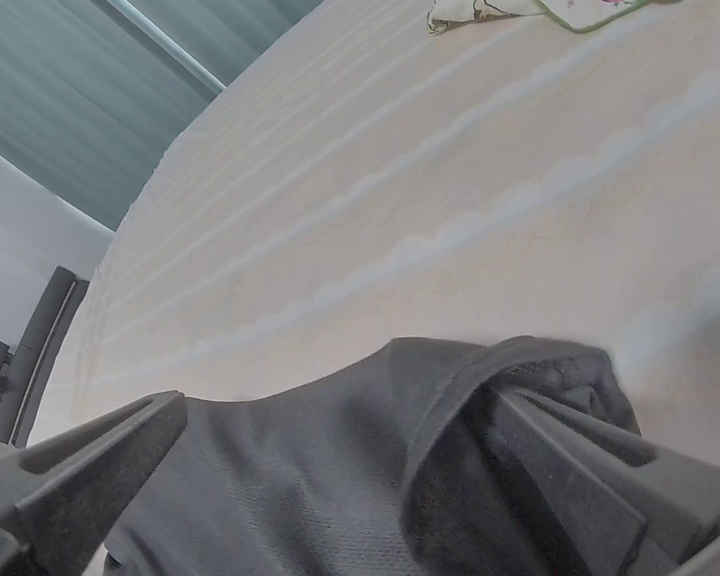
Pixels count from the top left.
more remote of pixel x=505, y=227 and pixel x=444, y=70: pixel x=444, y=70
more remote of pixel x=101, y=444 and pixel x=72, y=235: pixel x=72, y=235
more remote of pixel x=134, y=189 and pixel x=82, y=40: pixel x=134, y=189
